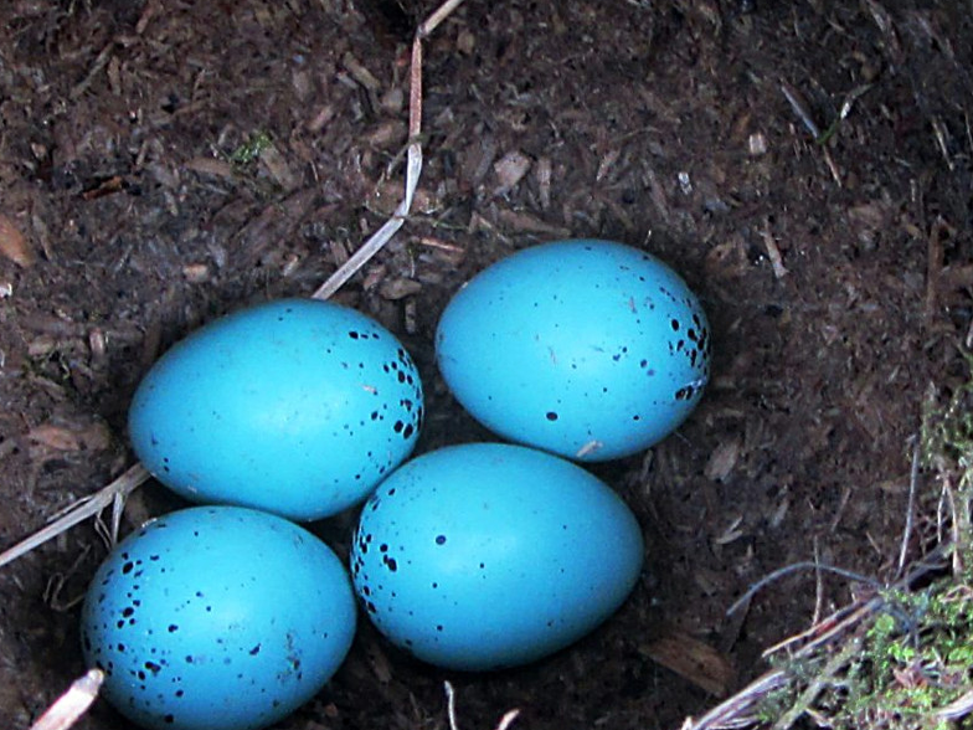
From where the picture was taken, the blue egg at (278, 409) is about 8 in away.
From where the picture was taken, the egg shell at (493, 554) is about 7 in away.
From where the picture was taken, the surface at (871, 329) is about 7 in away.
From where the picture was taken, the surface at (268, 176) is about 8 in away.
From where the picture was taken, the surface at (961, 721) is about 6 in away.
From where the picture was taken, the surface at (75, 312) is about 8 in away.
